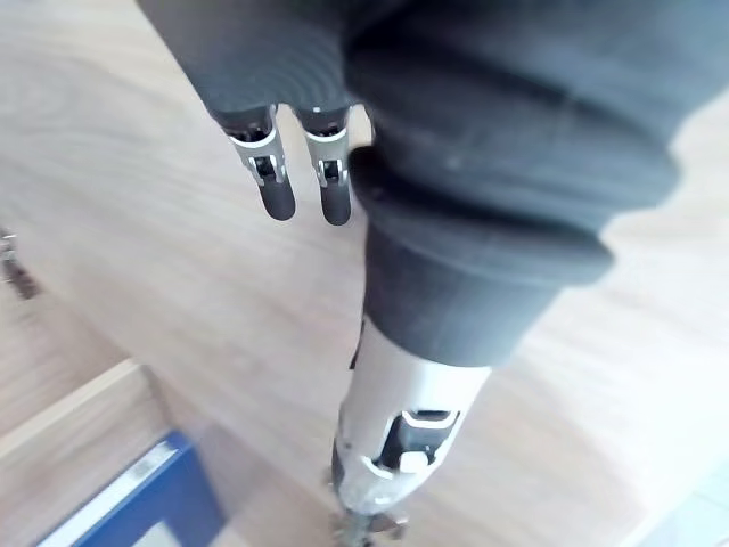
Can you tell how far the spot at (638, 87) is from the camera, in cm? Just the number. 3.8
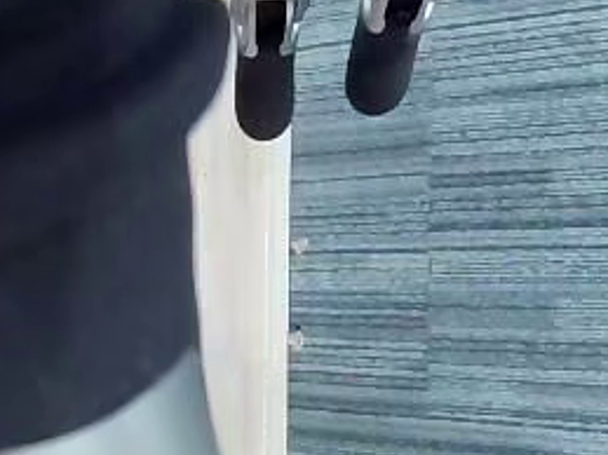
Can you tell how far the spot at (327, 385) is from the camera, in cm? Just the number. 62.0
